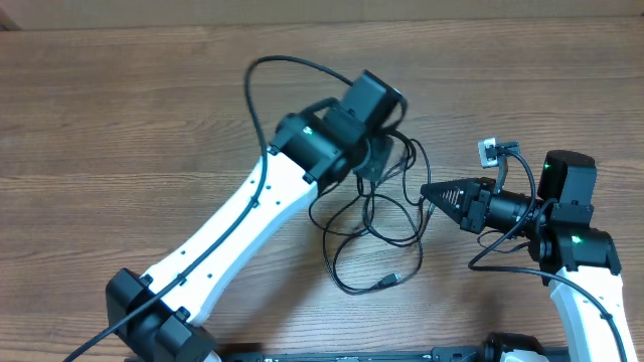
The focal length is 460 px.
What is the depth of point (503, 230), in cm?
64.1
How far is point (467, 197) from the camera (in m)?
0.654
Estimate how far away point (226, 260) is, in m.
0.418
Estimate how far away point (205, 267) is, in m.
0.413
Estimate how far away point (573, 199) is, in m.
0.565
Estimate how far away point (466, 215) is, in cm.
66.0
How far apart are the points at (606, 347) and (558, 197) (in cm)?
18.5
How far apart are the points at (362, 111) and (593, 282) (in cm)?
31.4
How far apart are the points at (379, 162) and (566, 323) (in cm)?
29.1
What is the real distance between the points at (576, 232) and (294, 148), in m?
0.352
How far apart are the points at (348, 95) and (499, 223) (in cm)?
29.3
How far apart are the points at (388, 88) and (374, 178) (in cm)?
15.7
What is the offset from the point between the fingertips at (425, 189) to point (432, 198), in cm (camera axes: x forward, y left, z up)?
-1.0, -0.8, -1.3
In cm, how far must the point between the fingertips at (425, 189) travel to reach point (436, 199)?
2.4
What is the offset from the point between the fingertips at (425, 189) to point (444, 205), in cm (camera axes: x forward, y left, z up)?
-2.2, -2.3, -2.3
